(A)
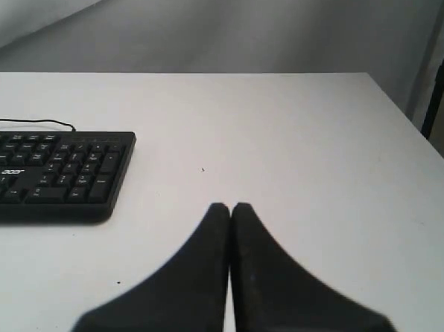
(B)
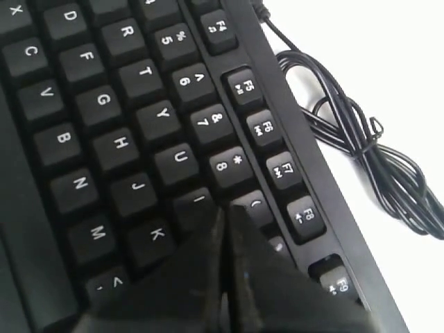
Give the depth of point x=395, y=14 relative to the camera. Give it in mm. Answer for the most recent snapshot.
187 mm

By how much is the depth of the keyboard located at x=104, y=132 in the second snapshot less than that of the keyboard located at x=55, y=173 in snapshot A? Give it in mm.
257 mm

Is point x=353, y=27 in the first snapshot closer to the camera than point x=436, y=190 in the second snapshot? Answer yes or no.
no

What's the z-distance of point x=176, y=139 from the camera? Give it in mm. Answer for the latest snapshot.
136 mm

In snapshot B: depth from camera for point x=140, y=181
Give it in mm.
130 mm

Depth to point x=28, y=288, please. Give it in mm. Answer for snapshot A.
308 mm

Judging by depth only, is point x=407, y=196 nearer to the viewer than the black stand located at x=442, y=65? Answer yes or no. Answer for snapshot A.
yes

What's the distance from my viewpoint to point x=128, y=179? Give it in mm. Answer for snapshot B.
129 mm

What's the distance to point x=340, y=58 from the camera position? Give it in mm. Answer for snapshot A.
959 mm

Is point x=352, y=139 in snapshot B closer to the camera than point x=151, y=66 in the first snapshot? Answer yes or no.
yes

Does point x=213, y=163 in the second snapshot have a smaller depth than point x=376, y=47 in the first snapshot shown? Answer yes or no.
yes

